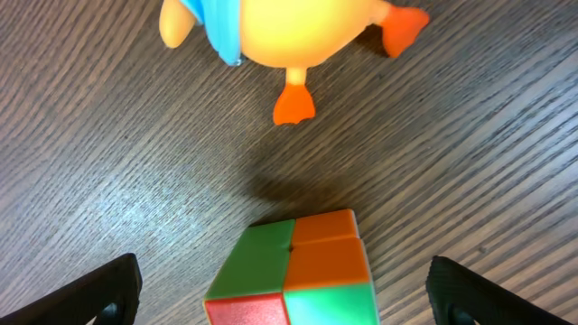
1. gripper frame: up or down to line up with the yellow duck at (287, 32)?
up
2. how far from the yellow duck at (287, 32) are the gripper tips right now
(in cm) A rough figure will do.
7
